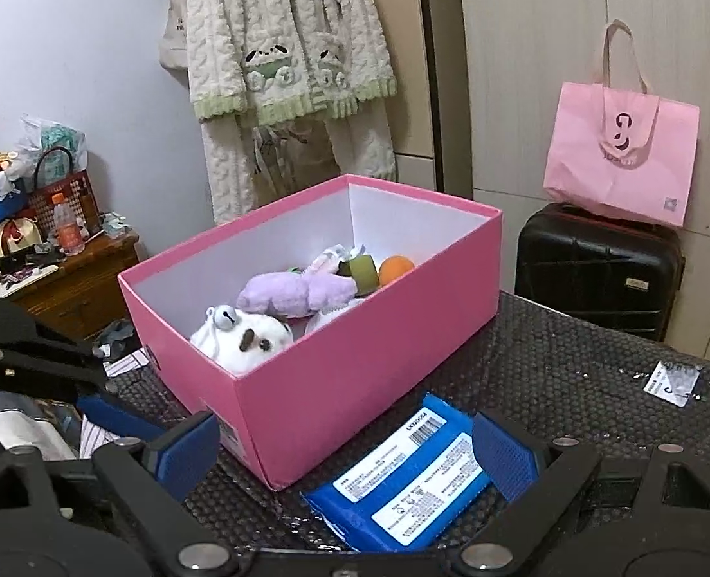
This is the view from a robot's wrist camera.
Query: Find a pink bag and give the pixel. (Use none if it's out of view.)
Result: <622, 154>
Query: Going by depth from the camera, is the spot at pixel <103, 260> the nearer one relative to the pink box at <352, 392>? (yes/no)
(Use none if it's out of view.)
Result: no
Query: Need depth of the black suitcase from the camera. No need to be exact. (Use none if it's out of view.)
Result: 88 cm
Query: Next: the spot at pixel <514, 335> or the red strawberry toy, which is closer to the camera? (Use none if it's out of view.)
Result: none
